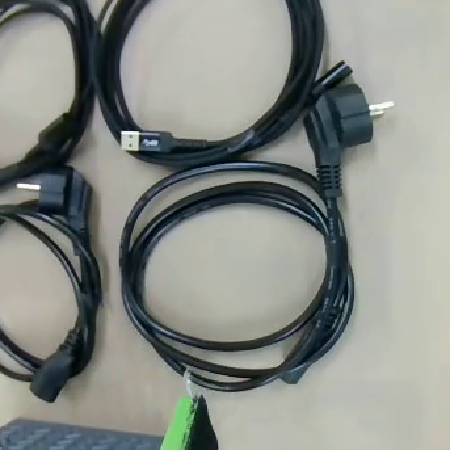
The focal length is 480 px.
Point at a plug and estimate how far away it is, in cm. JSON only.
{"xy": [339, 121], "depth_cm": 26.0}
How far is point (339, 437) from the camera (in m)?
0.330
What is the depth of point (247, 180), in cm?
31.0
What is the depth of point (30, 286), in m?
0.357
